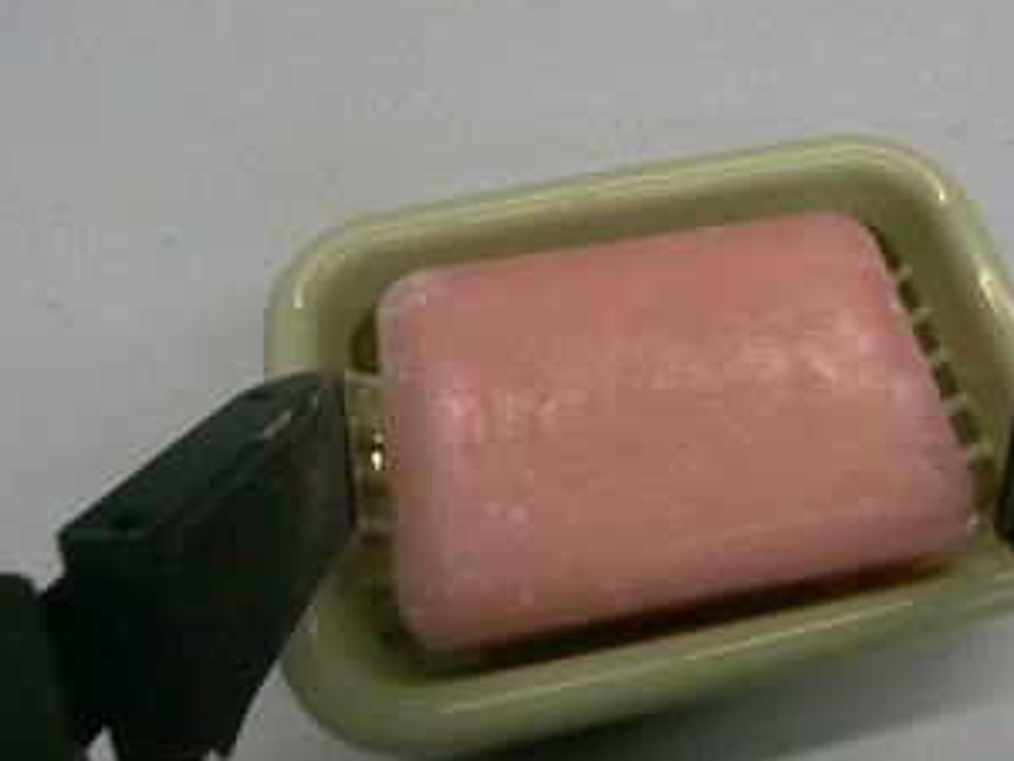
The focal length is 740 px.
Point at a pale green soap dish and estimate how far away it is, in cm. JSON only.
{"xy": [403, 701], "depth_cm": 9.4}
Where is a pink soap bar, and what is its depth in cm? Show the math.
Position in the image: (667, 437)
Edge pixels: (388, 468), (933, 386)
Apparent span = sqrt((933 - 388)^2 + (468 - 386)^2) = 551 px
True span ≈ 7.4 cm
Distance = focal length * true span / apparent span = 740 * 7.4 / 551 = 9.9 cm
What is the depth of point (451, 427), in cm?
9.6
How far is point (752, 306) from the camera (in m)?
0.103
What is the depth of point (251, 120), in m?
0.176
